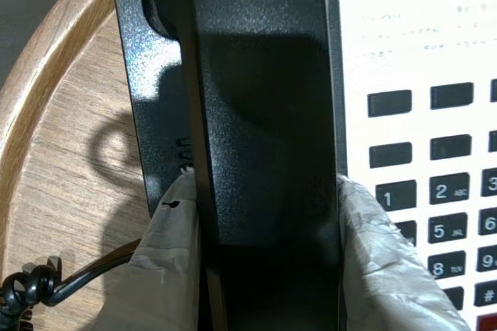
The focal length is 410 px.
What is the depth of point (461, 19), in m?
0.141
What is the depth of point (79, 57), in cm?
18.0
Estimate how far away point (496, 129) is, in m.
0.149
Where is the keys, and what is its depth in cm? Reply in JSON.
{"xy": [455, 196], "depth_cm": 15.3}
